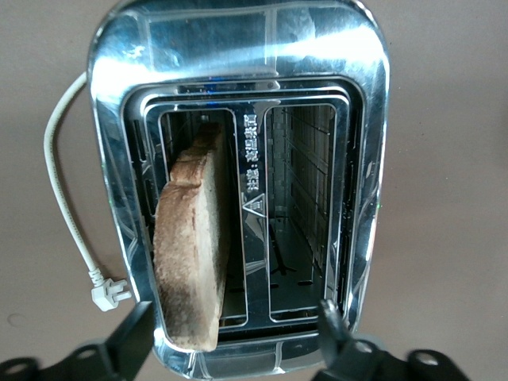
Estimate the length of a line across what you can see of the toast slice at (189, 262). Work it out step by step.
Physical span ~ 13.6 cm
Endpoints: (182, 347), (201, 123)
Apparent span = sqrt((201 - 182)**2 + (347 - 123)**2) = 225 px
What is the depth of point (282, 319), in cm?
20.5
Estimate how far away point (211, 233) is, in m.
0.163
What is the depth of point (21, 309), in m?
0.387
